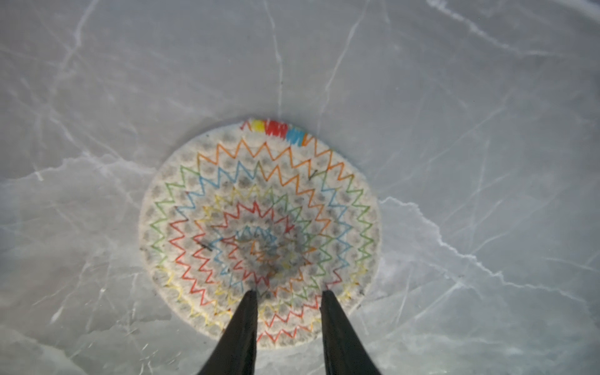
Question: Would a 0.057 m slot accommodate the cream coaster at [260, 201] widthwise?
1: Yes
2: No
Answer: 2

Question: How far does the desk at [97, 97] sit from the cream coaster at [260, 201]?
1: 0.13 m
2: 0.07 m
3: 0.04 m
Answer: 2

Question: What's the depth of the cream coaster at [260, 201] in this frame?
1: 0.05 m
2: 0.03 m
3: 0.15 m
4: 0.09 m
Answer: 4

